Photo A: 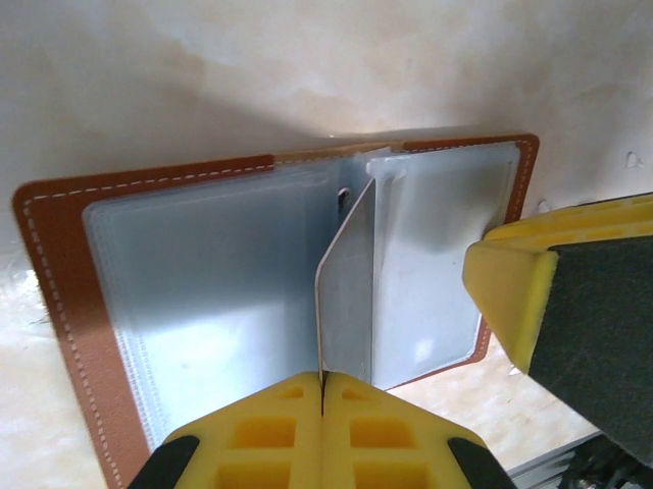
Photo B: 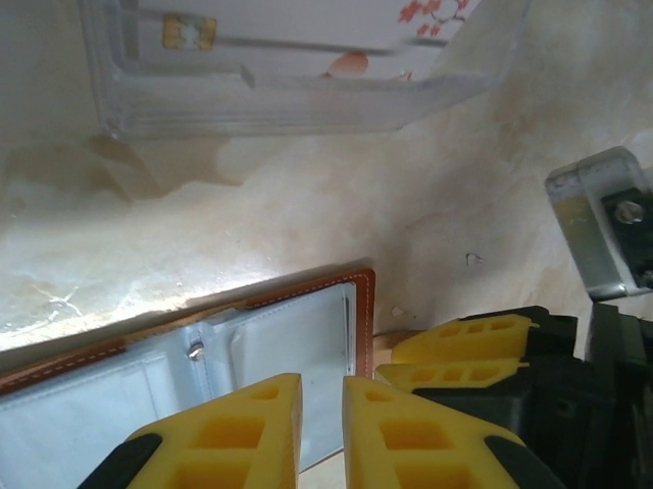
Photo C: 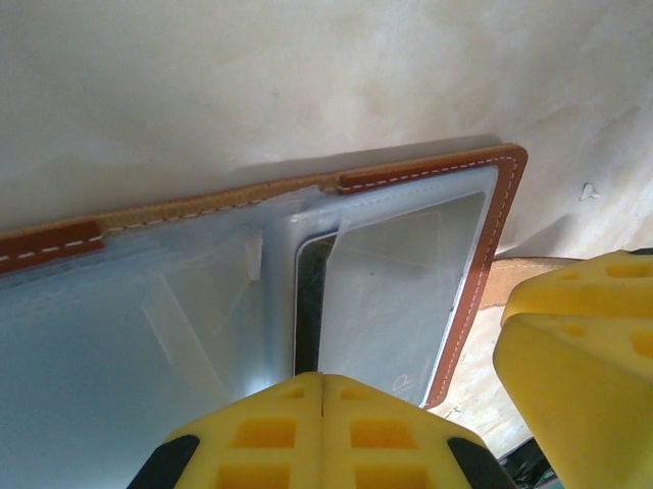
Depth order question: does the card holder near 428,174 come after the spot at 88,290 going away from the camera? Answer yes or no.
yes
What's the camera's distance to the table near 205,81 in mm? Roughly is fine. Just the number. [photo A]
96
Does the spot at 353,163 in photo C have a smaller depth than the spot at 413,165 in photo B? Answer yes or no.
yes
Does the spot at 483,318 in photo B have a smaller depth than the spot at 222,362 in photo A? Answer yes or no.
no
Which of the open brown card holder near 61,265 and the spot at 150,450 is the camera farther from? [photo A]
spot at 150,450
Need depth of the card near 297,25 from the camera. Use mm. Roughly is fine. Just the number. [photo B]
95
